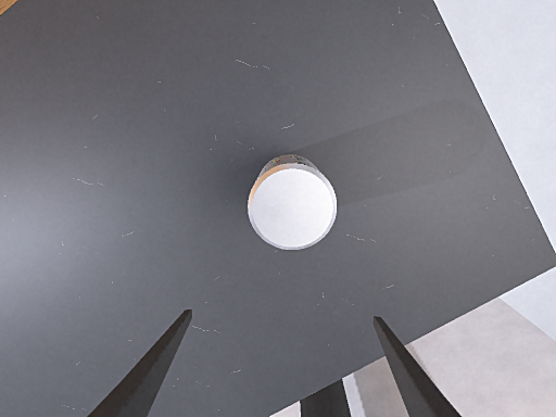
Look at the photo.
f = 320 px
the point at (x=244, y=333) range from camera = 0.413 m.
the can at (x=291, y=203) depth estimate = 0.258 m.
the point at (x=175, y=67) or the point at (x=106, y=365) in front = The point at (x=175, y=67).
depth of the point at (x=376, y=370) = 0.729 m.
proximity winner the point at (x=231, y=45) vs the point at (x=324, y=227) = The point at (x=324, y=227).
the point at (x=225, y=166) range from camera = 0.362 m.
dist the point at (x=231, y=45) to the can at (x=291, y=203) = 0.192 m.
